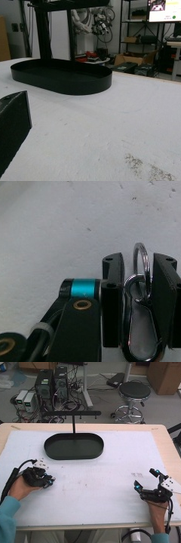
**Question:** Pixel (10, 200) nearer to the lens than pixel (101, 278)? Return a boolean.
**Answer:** False

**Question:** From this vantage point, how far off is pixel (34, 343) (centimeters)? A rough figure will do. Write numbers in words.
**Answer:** Seven centimetres.

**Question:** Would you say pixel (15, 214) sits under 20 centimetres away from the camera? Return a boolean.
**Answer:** True

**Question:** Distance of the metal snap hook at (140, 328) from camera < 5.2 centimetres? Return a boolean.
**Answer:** False

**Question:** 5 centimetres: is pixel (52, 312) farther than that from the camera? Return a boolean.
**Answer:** True

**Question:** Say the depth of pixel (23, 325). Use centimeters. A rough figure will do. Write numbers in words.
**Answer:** Twelve centimetres.

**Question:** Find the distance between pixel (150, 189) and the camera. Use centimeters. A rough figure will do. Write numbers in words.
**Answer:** Fourteen centimetres.

